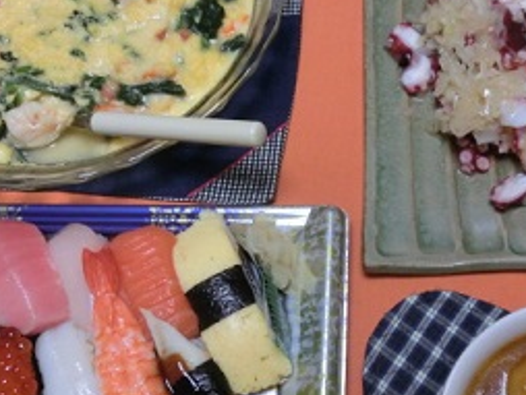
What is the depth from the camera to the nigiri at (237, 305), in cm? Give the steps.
Opposite edges: (190, 226), (266, 390)
Actual size across the view ≈ 8.4 cm
Apparent size = sqrt((266 - 190)^2 + (390 - 226)^2) = 181 px
Focal length ≈ 670 px
Distance from the camera = focal length * actual size / apparent size = 670 * 8.4 / 181 = 31.1 cm
